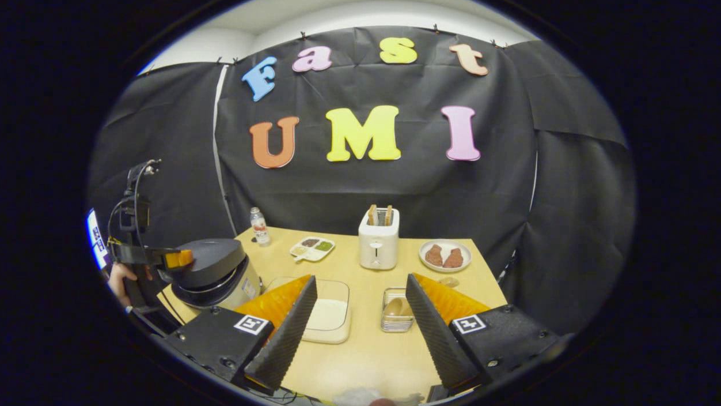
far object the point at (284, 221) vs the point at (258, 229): the point at (284, 221)
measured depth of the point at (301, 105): 83.3 cm
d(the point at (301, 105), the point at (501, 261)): 150.2 cm
